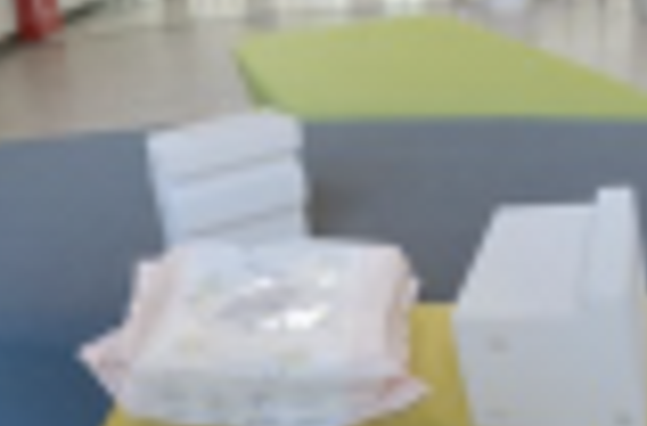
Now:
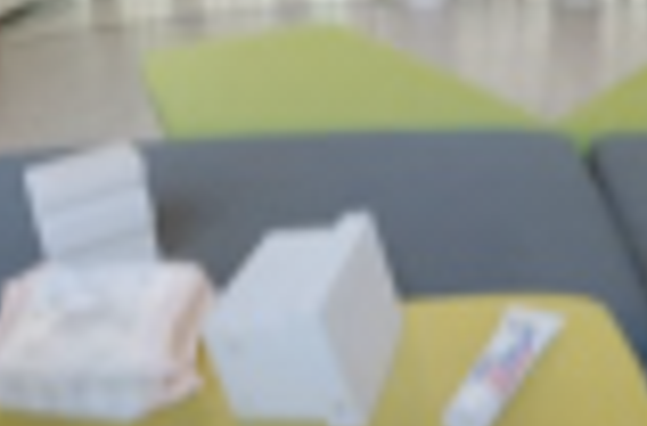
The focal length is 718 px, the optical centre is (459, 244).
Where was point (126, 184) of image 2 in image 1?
[277, 154]
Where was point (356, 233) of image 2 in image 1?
[620, 209]
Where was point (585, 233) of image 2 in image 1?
out of view
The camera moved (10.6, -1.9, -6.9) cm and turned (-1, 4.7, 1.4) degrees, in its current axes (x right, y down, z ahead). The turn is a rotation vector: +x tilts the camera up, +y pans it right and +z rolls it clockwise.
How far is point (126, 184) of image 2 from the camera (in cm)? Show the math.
Match in image 1: (277, 154)
Lens distortion: too large to triangulate
Depth ≈ 54.5 cm
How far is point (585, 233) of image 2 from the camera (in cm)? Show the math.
Match in image 1: out of view, so can't triangulate
Depth ≈ 66.0 cm
